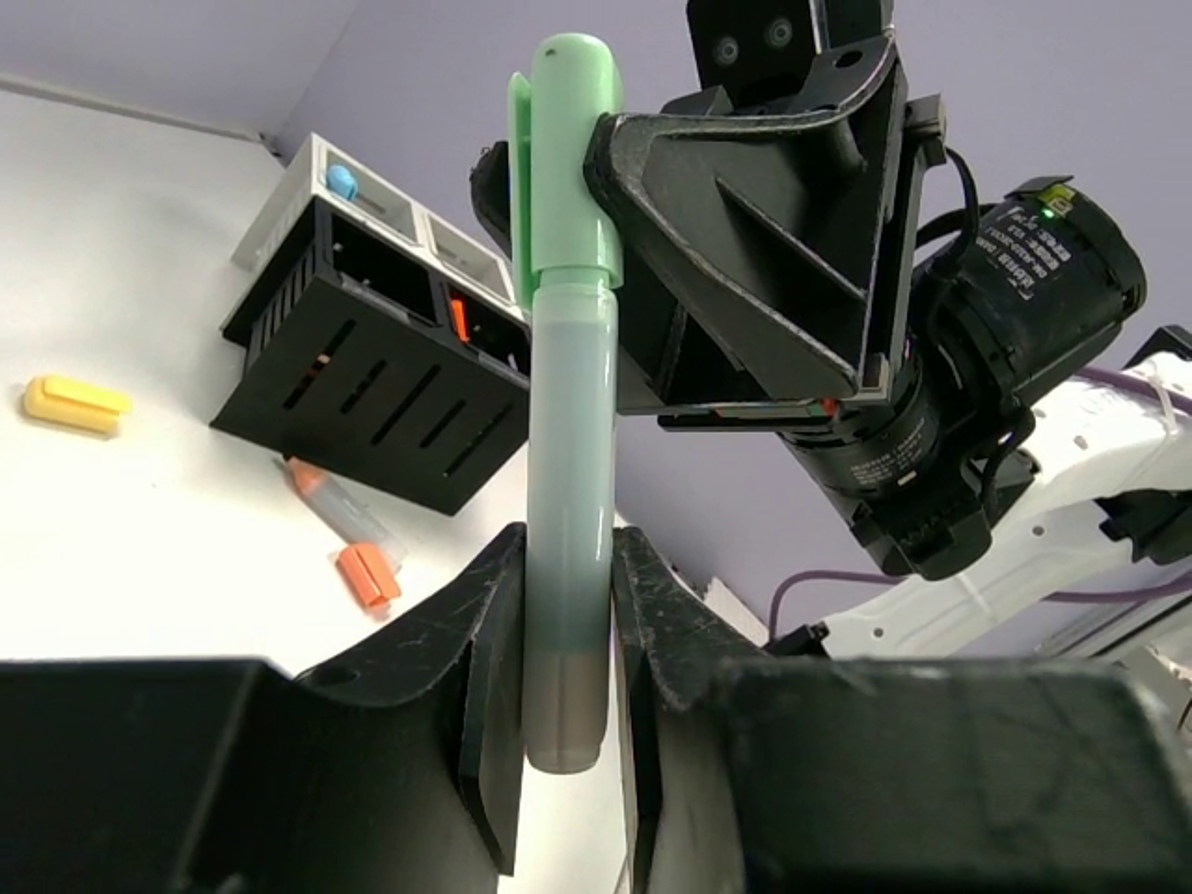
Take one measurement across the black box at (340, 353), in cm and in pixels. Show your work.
Physical size: about 21.9 cm
Endpoints: (244, 299), (515, 451)
Size in the image = sqrt((515 - 244)^2 + (451 - 299)^2) = 311 px
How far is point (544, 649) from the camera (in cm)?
10.5
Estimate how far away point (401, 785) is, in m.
0.05
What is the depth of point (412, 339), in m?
0.45
